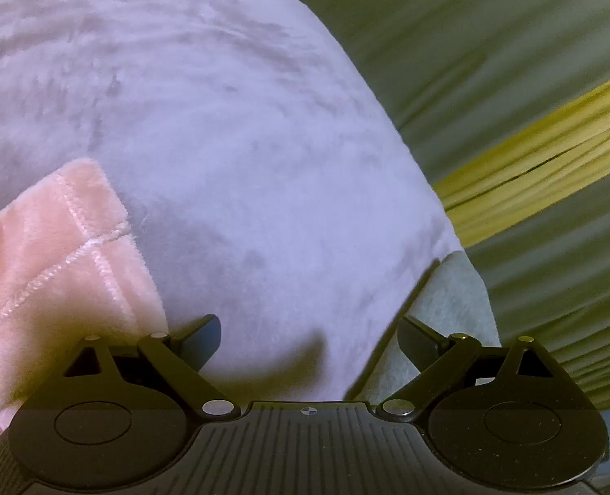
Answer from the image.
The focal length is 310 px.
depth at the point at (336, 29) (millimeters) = 1041
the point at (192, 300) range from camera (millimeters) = 136
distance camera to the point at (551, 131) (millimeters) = 772
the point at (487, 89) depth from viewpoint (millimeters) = 845
